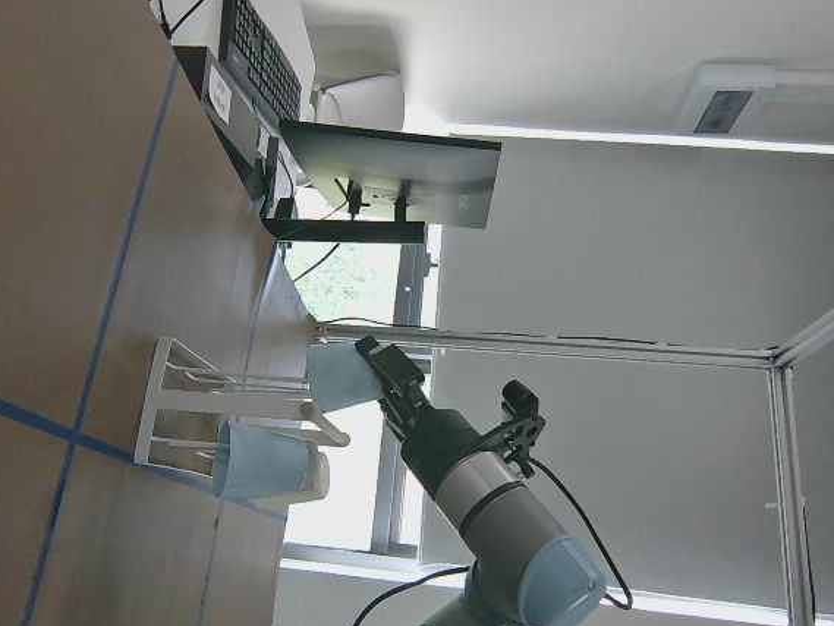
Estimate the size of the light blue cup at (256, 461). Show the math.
True size ≈ 10.1 cm
Opposite edges: (214, 461), (314, 461)
Apparent size = 314 − 214 = 100 px
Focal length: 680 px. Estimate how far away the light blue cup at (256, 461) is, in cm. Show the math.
Depth = focal length × true size ÷ apparent size = 680 × 10.1 ÷ 100 = 68.7 cm
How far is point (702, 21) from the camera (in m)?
2.142
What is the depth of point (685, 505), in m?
2.338
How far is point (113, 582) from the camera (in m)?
0.649
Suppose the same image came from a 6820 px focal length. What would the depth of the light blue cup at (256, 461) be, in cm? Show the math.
Depth = focal length × true size ÷ apparent size = 6820 × 10.1 ÷ 100 = 688.8 cm
